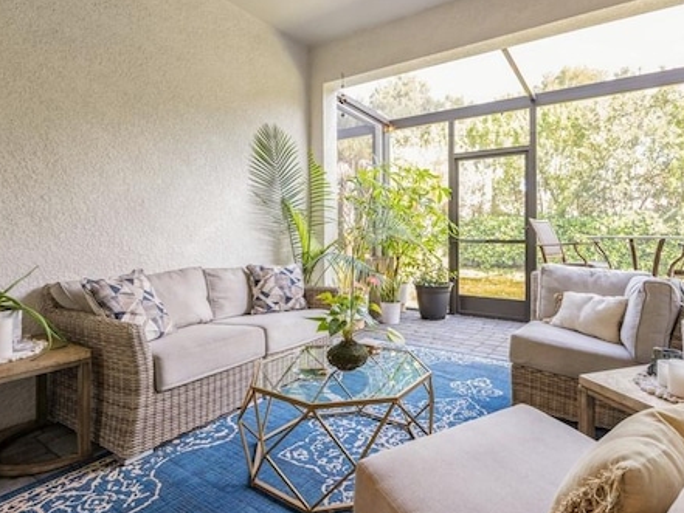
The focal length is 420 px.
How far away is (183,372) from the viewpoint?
7.66 ft

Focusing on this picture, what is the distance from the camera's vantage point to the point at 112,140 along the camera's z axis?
3.05 m

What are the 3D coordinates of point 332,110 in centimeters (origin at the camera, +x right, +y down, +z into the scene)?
(-9, -166, 474)

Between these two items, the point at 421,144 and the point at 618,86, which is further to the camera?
the point at 421,144

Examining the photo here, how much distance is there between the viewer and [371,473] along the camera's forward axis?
1156 millimetres

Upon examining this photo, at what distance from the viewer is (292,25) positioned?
4.17 metres

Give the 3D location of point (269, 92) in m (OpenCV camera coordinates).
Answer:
(-0.70, -1.63, 4.19)

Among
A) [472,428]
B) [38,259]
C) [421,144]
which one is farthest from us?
[421,144]

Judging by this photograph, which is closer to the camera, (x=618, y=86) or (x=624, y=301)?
(x=624, y=301)

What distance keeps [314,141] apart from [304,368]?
312 cm

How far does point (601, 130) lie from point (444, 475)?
15.6ft

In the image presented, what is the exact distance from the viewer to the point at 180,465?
2089 mm

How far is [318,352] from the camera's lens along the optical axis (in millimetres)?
2410

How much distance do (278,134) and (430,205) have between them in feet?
6.48

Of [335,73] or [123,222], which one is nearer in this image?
[123,222]

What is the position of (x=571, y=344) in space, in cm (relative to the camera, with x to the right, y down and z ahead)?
(126, 48, 220)

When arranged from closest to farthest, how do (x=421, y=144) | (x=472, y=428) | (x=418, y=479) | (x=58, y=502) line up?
1. (x=418, y=479)
2. (x=472, y=428)
3. (x=58, y=502)
4. (x=421, y=144)

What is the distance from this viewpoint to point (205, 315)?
123 inches

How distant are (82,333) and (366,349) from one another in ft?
4.97

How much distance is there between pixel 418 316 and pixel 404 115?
2.74 m

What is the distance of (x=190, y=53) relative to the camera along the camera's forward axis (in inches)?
138

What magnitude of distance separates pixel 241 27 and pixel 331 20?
2.81 feet

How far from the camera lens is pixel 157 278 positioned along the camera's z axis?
3062 millimetres
